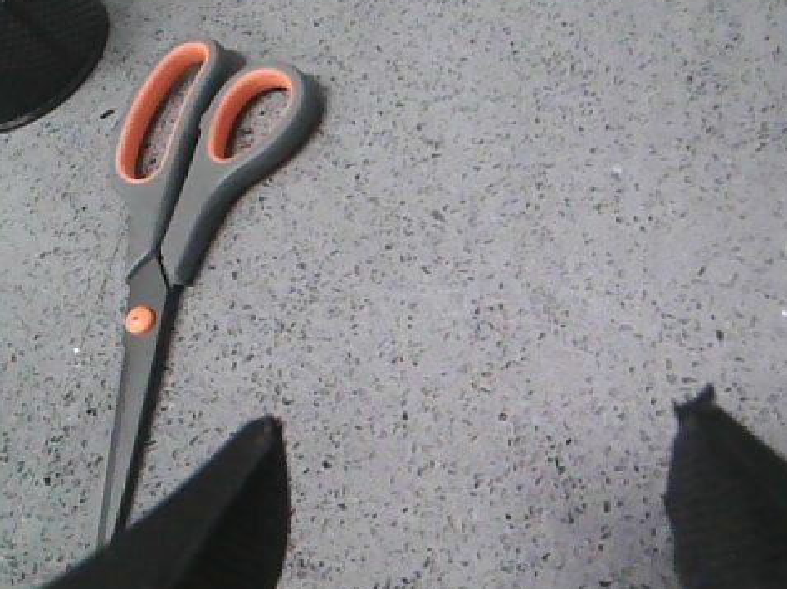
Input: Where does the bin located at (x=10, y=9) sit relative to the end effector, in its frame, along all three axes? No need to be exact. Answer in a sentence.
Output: The move is 18 centimetres left, 5 centimetres up and 24 centimetres forward.
